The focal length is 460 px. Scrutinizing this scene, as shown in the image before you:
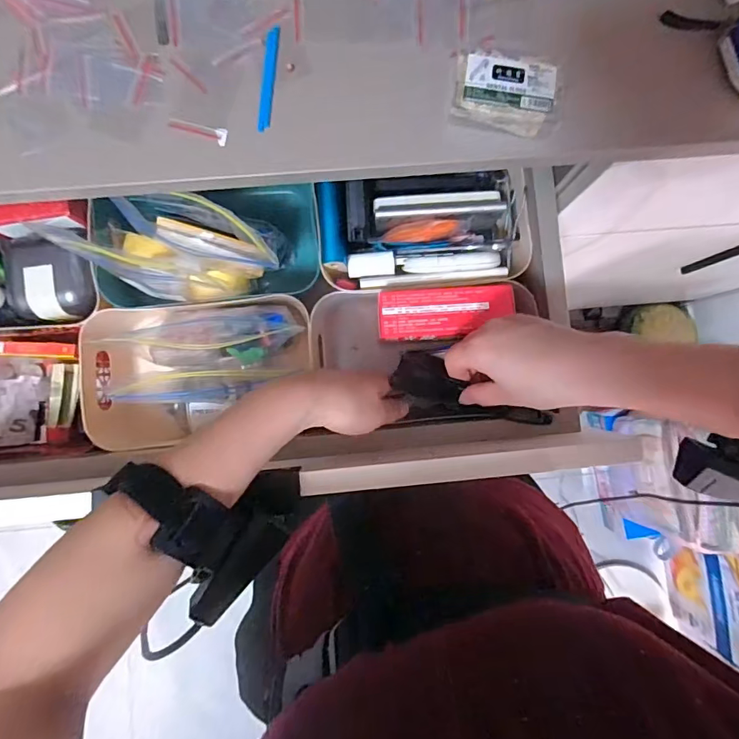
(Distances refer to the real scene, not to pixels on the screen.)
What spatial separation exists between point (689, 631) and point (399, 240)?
1.402 meters

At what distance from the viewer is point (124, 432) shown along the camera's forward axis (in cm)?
44.5

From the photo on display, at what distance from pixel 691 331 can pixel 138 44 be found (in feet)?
4.234

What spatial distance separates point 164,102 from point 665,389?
0.395m

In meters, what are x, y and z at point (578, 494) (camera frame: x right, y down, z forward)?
(0.598, 0.353, 1.300)

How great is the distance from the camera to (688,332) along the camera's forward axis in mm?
1138

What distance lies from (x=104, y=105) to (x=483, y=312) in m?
0.334

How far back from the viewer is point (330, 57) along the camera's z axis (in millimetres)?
326

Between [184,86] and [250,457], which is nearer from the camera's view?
[250,457]

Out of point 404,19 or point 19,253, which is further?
point 19,253

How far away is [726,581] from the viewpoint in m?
1.080

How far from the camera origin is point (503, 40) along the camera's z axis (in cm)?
32.9

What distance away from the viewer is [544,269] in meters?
0.409

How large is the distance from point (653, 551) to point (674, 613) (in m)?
0.181

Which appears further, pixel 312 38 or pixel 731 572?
pixel 731 572

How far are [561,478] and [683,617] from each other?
1.562 ft

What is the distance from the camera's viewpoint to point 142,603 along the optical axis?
0.244 metres

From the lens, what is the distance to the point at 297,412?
0.311 meters

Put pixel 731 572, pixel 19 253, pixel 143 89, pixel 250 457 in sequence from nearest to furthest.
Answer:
pixel 250 457
pixel 143 89
pixel 19 253
pixel 731 572

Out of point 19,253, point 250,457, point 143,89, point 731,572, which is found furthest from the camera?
point 731,572

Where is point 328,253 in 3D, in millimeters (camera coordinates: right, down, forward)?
(-37, -110, 424)

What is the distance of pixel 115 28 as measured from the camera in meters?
0.324

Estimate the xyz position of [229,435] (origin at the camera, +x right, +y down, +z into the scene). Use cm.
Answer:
(-8.4, 3.9, 28.2)
